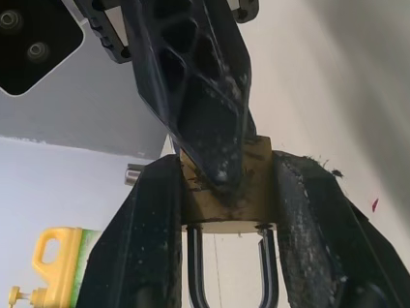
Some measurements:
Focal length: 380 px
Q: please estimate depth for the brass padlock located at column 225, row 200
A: 8.6 cm
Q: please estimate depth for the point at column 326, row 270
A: 6.3 cm
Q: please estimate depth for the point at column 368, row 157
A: 18.8 cm
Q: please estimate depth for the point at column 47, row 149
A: 88.4 cm
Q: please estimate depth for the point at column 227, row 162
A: 8.5 cm
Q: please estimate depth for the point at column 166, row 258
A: 6.3 cm
